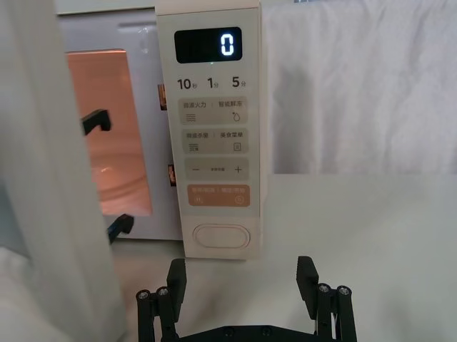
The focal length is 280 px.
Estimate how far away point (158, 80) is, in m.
0.234
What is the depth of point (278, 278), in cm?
28.5
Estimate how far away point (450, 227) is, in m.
0.353
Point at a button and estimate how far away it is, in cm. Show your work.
Pixel: (208, 235)
Opposite edges: (193, 235), (249, 237)
Span in the image = sqrt((249 - 193)^2 + (237 - 235)^2) = 56 px
Actual span ≈ 5.7 cm
Depth = focal length * actual span / span in the image = 280 * 5.7 / 56 = 28.5 cm
